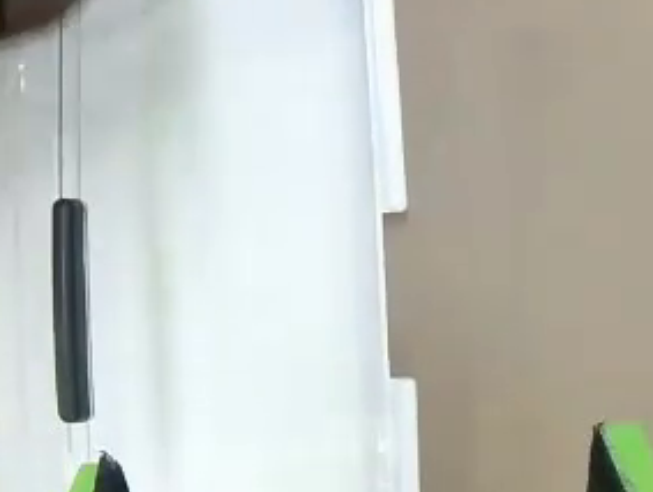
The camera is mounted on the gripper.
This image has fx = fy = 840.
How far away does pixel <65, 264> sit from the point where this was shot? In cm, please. 33.4
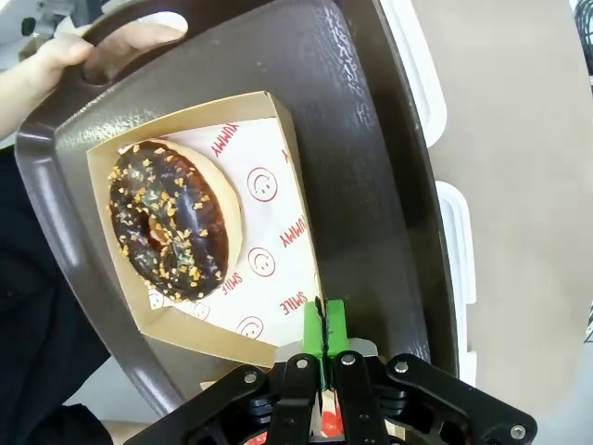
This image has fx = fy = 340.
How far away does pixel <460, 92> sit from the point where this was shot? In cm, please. 34.8
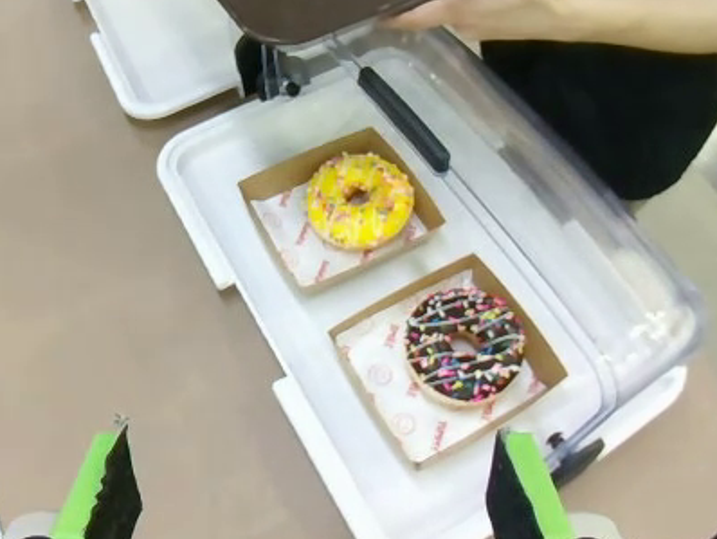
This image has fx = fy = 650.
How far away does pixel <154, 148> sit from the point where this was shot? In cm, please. 64.3
